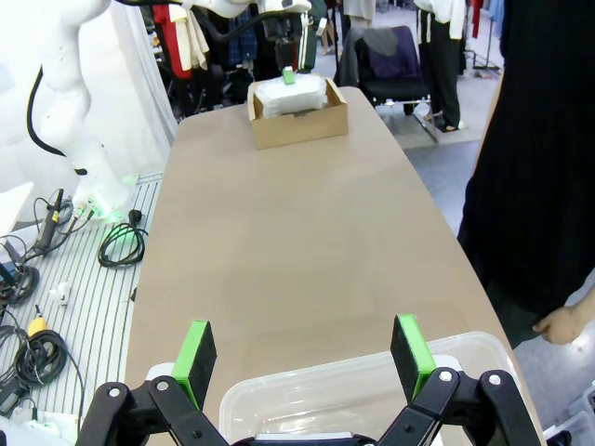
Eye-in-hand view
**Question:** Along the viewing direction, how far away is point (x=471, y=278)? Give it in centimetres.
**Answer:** 50.9 centimetres

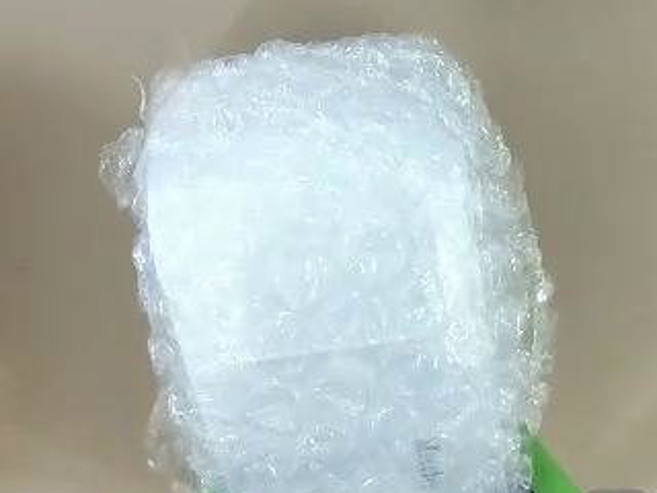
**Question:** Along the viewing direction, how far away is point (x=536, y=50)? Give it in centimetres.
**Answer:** 16.7 centimetres

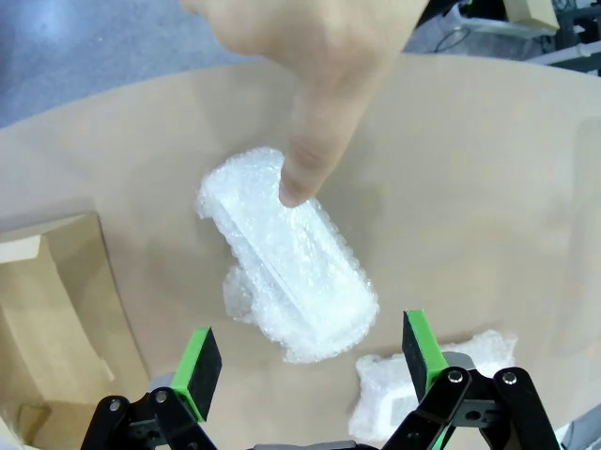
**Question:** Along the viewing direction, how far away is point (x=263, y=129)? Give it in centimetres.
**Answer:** 27.2 centimetres

